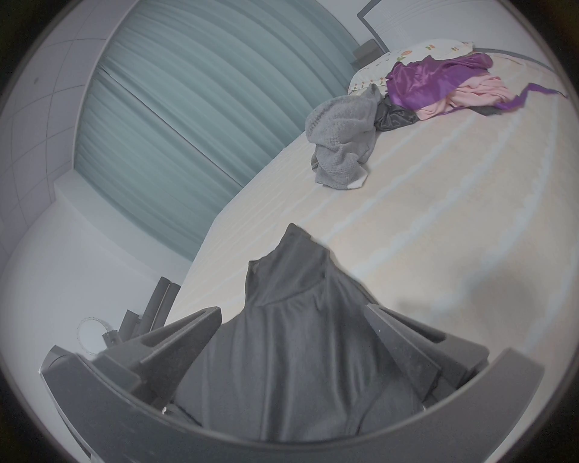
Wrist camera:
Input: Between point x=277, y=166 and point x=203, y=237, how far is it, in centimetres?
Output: Around 165.3 centimetres.
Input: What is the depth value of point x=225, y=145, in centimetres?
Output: Around 127.2 centimetres.
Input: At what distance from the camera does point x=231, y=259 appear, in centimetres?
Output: Around 45.8 centimetres.
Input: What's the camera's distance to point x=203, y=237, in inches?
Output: Around 76.7 inches.
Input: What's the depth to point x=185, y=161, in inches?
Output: Around 51.9 inches.
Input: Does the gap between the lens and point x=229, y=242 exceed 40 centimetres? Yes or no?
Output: Yes.
